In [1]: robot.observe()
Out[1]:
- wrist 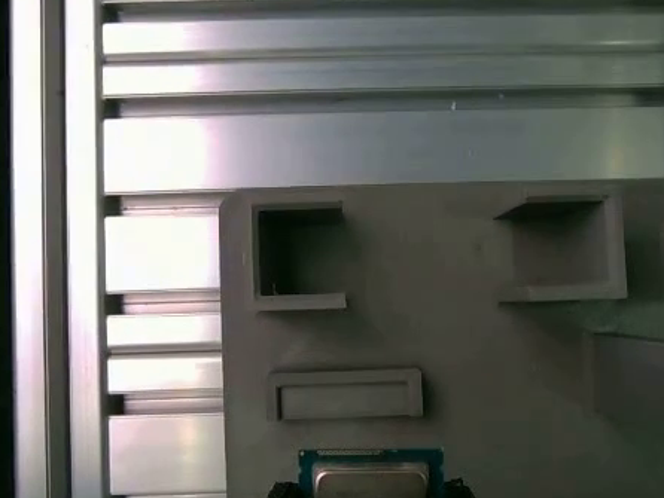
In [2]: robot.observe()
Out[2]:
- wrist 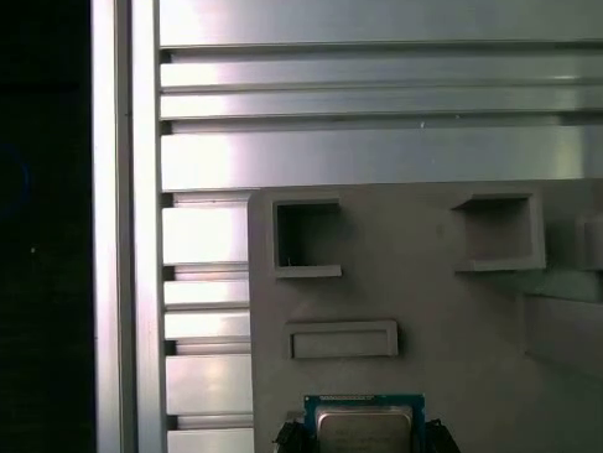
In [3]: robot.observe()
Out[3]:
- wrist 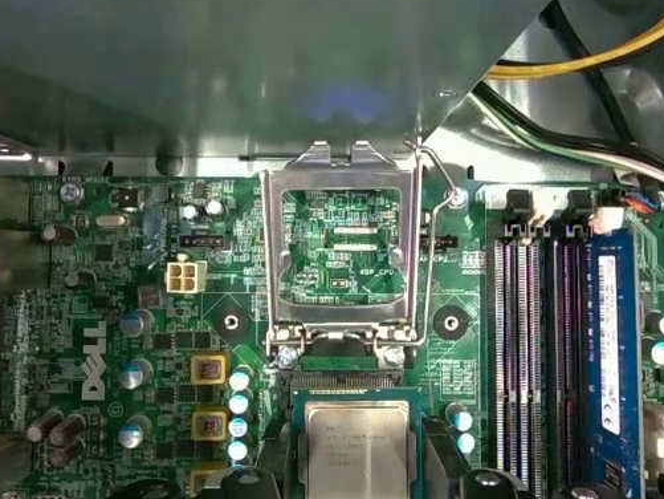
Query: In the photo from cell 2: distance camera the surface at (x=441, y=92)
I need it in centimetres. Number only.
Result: 27.0
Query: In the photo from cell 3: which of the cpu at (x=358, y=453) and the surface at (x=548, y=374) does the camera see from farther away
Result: surface at (x=548, y=374)
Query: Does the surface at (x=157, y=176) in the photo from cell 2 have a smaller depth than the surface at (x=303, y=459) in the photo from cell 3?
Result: Nope
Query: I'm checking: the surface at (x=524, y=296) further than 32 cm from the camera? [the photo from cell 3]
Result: Nope
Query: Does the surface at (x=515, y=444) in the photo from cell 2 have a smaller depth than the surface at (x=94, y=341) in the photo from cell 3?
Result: Nope
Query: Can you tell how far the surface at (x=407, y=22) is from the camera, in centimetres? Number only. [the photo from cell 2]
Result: 27.3
